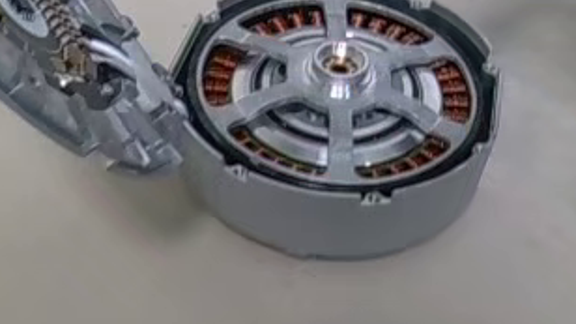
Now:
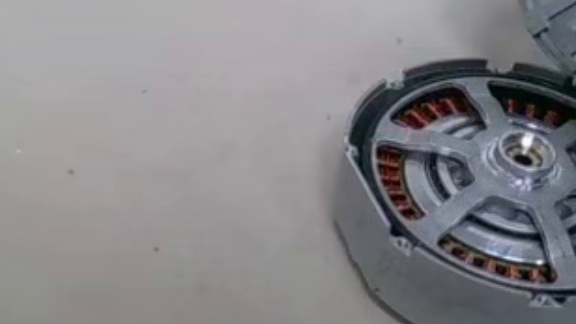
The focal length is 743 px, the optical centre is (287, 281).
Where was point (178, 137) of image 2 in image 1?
hidden
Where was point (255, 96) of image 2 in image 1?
hidden
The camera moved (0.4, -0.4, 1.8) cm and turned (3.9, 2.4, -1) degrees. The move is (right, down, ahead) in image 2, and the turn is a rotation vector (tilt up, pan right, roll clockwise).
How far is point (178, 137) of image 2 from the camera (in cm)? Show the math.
In image 1: hidden, so can't triangulate
Depth by eye ≈ 21.4 cm
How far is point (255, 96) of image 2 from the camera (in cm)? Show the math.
In image 1: hidden, so can't triangulate
Depth by eye ≈ 23.0 cm
